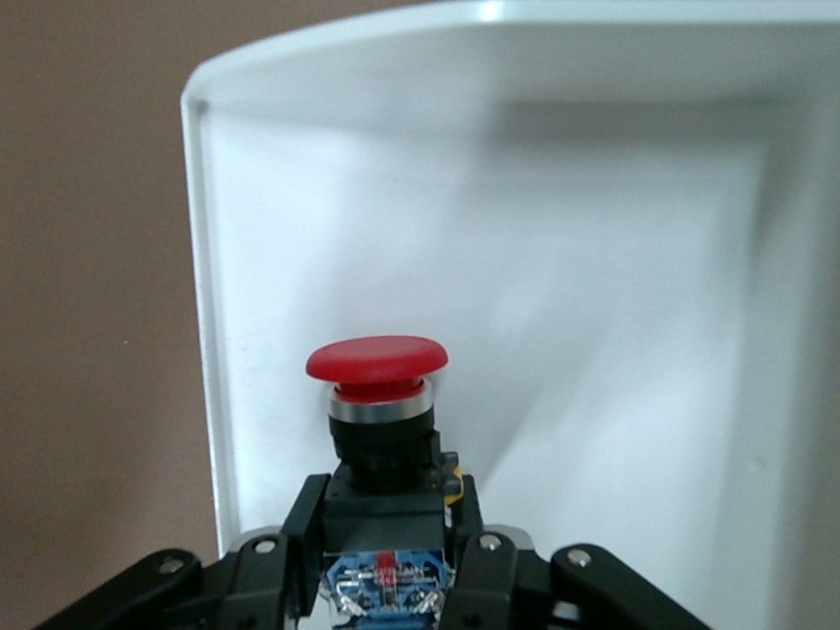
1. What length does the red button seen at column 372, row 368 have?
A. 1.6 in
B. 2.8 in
A
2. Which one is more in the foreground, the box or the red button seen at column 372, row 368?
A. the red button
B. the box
A
